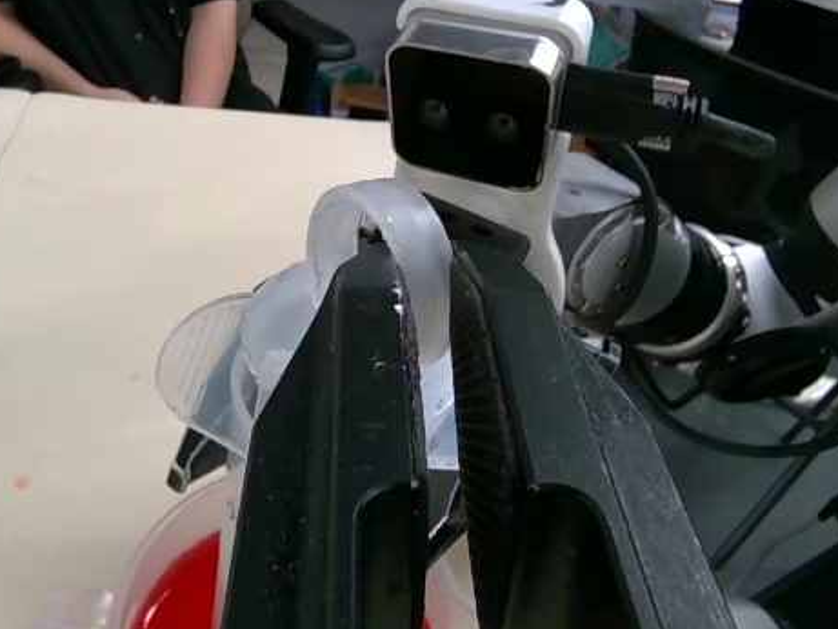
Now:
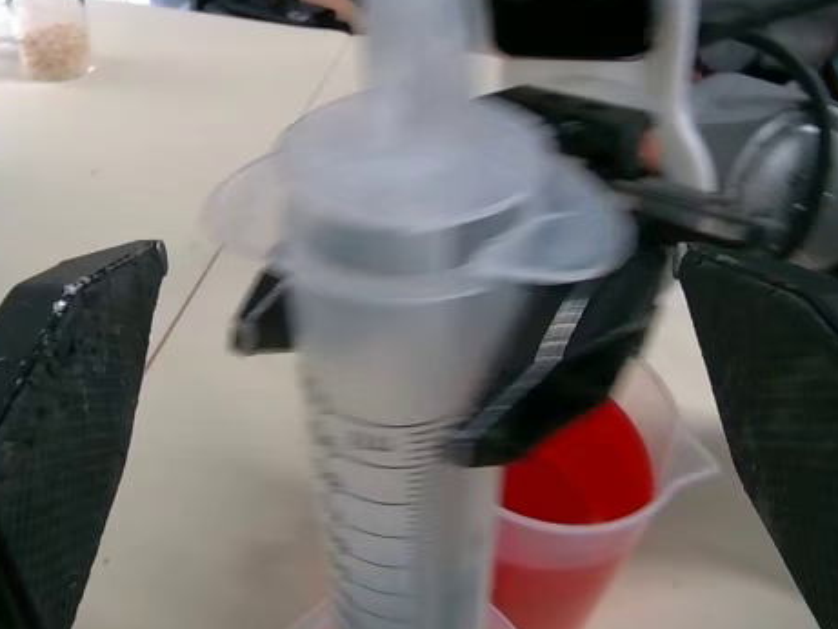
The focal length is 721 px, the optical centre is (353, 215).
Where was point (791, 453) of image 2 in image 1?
on the gripper
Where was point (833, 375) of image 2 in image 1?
on the gripper
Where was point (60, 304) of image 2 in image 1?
on the gripper
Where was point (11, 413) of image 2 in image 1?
on the gripper
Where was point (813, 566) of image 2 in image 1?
on the gripper
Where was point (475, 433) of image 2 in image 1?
on the gripper
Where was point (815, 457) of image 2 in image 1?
on the gripper
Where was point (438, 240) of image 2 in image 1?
moved
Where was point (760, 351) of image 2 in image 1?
on the gripper
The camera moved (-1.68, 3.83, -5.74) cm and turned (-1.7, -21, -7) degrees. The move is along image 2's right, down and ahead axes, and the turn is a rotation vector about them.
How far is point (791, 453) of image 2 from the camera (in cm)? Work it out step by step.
Match in image 1: it moves with the camera, so can't triangulate
Depth: about 7.5 cm
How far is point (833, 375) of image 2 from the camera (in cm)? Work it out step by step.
Match in image 1: it moves with the camera, so can't triangulate
Depth: about 6.9 cm
